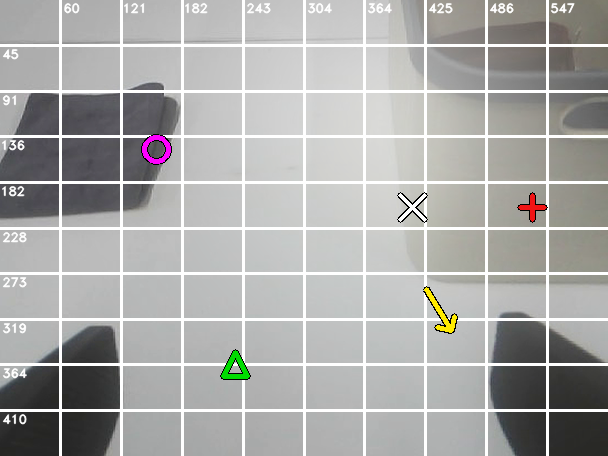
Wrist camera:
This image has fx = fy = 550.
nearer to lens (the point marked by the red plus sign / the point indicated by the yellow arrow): point marked by the red plus sign
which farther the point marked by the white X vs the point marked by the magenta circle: point marked by the magenta circle
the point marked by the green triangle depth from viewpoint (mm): 418
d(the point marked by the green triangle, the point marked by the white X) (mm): 177
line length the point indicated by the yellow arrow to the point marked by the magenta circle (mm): 350
